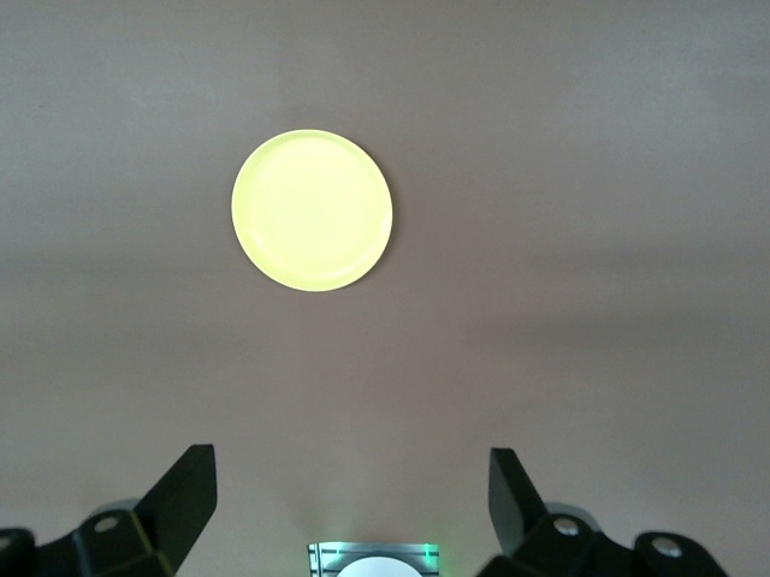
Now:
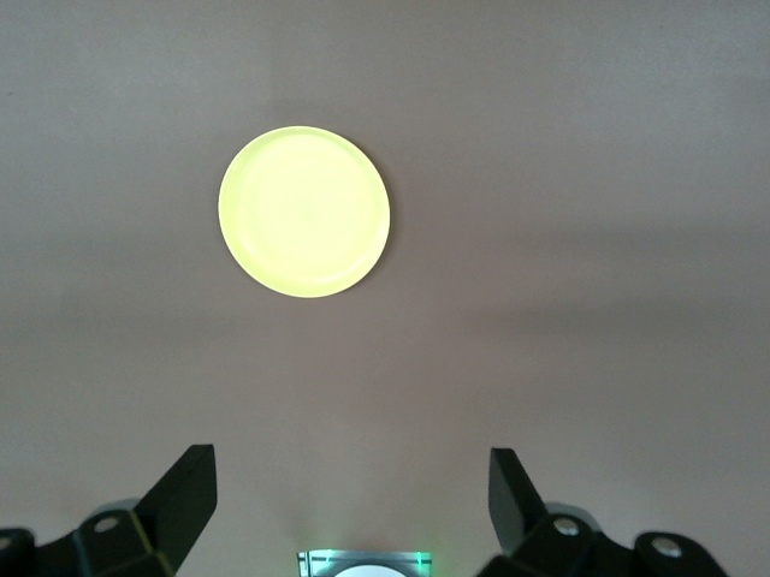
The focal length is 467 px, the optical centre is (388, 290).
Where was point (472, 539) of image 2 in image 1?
[478, 531]
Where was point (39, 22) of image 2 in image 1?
[69, 40]
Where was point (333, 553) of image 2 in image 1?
[343, 545]
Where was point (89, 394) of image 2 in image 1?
[108, 389]
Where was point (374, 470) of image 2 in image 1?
[381, 462]
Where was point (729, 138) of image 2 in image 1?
[714, 133]
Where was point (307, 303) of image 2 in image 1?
[314, 297]
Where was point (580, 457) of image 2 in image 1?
[582, 447]
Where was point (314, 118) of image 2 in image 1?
[320, 122]
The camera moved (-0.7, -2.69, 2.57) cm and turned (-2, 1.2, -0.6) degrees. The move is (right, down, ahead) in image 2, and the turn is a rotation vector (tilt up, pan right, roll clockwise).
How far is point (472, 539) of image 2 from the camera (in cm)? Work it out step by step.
Match in image 1: (478, 531)
Lens distortion: small
Corrected for the turn = (478, 531) rotated by (2, -1.2, 0.6) degrees = (464, 511)
Disparity in y = 511 - 539 = -28 px
Pixels from centre = 511 - 290 = 221 px
Depth = (focal length · move down - pixels from centre · move ahead) / disparity = (467 · (-2.69) - 221 · 2.57) / (-28) = (-1256.23 - 567.97) / (-28) = -1824.2 / (-28) = 65.2 cm
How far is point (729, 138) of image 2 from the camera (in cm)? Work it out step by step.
Match in image 1: (714, 133)
Lens distortion: small
Corrected for the turn = (714, 133) rotated by (2, -1.2, 0.6) degrees = (705, 120)
Disparity in x = 705 - 729 = -24 px
Pixels from centre = 705 - 388 = 317 px
Depth = (focal length · move right - pixels from centre · move ahead) / disparity = (467 · (-0.7) - 317 · 2.57) / (-24) = (-326.9 - 814.69) / (-24) = -1141.59 / (-24) = 47.6 cm
